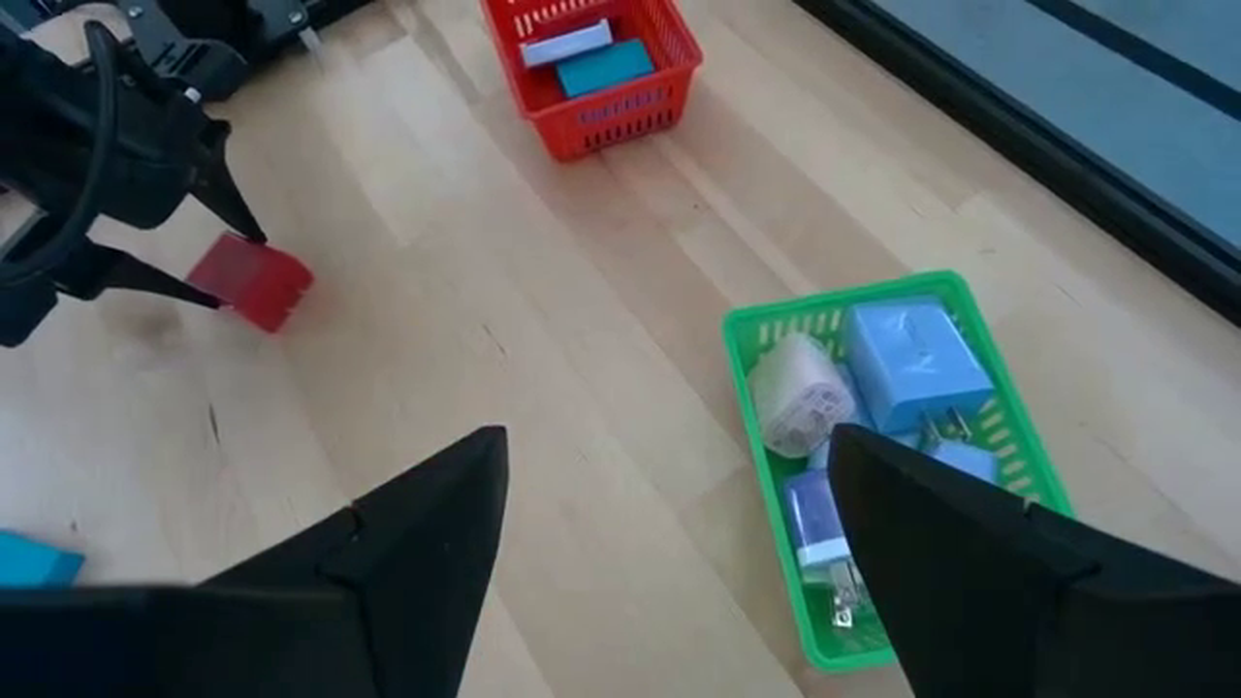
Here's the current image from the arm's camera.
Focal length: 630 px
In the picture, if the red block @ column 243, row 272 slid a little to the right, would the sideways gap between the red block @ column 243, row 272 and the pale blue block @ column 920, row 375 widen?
no
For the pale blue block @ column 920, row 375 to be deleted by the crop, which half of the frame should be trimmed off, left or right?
right
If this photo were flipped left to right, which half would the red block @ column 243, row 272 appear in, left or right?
right
